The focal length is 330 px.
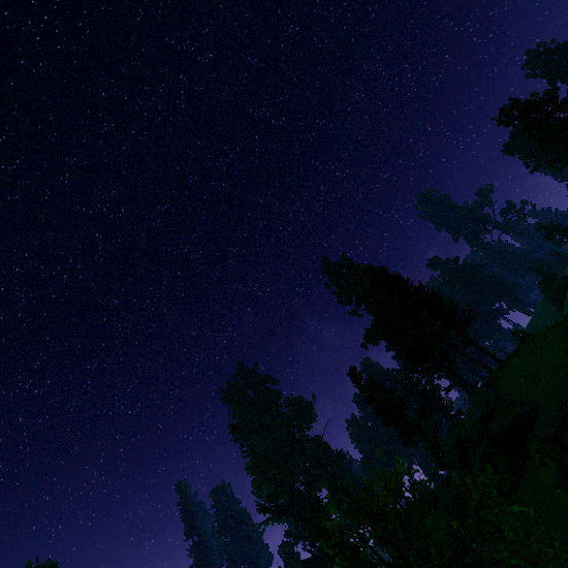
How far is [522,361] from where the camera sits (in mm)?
23522

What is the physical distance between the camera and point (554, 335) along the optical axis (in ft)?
73.6

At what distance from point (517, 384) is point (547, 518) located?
777 cm

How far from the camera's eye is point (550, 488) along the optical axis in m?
18.9

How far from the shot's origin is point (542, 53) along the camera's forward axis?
239 ft

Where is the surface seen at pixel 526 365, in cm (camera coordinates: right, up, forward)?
(1720, -577, 2292)

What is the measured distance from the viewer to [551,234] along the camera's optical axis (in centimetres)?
7165

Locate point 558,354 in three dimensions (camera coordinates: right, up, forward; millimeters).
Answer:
(17903, -4629, 20995)

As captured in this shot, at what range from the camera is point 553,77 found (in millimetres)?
71918

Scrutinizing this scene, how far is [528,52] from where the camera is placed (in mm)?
74869

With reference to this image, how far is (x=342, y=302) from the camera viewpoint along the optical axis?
6308 cm

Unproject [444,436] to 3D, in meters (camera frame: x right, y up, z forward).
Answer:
(15.12, -14.35, 30.69)

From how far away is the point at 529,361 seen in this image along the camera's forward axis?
74.8 ft
